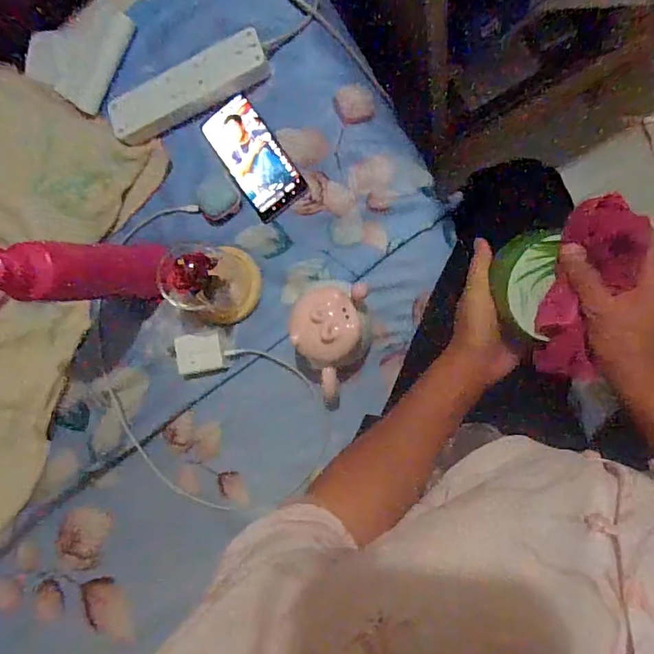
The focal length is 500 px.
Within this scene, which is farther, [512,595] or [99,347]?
[99,347]

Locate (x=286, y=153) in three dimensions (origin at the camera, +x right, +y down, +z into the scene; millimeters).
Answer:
(-51, -219, 637)

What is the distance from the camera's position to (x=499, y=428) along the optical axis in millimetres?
485

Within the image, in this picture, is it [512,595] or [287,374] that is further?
[287,374]

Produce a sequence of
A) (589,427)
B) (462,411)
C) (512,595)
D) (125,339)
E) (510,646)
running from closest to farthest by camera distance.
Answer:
1. (510,646)
2. (512,595)
3. (589,427)
4. (462,411)
5. (125,339)

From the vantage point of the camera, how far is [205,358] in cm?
63.7

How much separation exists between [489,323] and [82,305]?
530 mm

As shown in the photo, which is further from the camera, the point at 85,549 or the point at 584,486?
the point at 85,549

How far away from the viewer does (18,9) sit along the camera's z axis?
659 mm

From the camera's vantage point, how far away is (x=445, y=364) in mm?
503

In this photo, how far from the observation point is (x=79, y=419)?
69.7 cm

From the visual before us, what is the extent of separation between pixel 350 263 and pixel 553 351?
0.262 m

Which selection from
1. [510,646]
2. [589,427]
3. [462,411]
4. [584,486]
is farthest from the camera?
[462,411]

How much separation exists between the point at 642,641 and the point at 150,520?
61.6cm

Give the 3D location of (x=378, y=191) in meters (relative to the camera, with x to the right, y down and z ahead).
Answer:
(0.063, -0.166, 0.616)

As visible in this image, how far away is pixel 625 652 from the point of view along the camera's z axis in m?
0.215

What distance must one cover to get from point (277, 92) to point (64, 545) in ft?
2.247

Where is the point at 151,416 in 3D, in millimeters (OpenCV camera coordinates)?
(-236, 121, 678)

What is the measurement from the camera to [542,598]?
23.8cm

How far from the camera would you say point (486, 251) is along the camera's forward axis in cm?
47.9

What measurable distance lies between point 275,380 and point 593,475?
15.72 inches

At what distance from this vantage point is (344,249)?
0.627m

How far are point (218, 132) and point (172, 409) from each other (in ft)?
1.217
